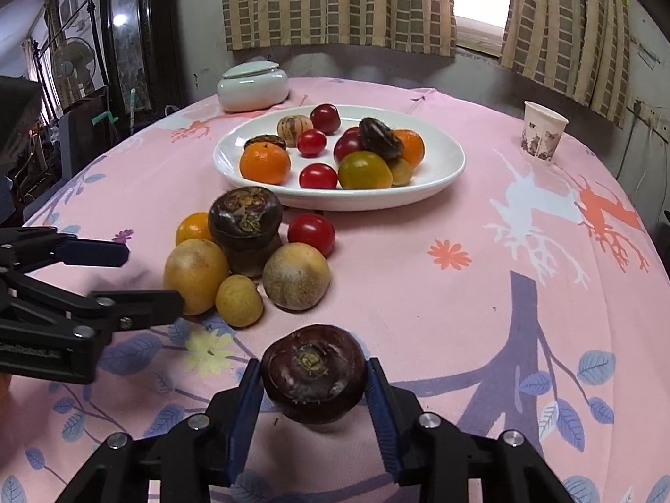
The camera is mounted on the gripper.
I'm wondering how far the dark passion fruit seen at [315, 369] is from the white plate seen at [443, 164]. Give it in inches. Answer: 10.0in
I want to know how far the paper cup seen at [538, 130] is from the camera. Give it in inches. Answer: 10.4in
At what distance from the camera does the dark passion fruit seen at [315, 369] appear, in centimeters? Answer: 10.6cm
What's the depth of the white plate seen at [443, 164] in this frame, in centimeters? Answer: 25.5cm
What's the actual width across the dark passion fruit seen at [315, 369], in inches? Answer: 1.6in
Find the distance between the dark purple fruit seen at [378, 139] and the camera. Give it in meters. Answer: 0.201m
